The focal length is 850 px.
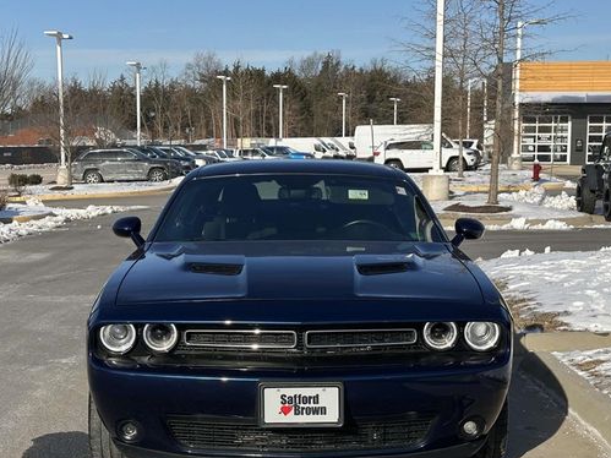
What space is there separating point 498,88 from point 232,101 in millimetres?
61203

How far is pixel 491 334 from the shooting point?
12.4 ft

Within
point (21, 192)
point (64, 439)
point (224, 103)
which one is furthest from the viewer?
point (224, 103)

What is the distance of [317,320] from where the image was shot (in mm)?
3553

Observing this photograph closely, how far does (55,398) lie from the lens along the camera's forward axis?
5487mm

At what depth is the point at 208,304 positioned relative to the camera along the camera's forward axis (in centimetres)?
367

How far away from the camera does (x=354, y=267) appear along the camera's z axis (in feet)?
13.6

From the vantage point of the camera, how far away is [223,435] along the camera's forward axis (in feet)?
11.9

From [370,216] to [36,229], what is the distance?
1366cm

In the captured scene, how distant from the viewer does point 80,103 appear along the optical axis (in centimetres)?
4189

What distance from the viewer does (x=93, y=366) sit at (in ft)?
12.2

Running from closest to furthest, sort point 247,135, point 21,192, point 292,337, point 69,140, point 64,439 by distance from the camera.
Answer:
point 292,337, point 64,439, point 21,192, point 69,140, point 247,135

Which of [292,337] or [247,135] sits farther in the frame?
[247,135]

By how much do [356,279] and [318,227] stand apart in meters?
1.20

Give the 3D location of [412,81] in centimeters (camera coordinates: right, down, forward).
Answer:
(463, -641, 3733)

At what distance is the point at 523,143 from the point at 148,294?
167 feet

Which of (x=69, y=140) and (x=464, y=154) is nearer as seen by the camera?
(x=69, y=140)

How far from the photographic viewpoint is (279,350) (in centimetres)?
358

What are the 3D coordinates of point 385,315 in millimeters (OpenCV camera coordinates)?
(337, 365, 3603)

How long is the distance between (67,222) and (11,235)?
351cm

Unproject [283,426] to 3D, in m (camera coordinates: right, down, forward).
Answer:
(-0.09, 0.82, 3.53)

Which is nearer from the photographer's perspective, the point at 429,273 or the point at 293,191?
the point at 429,273

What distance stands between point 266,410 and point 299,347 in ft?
0.97
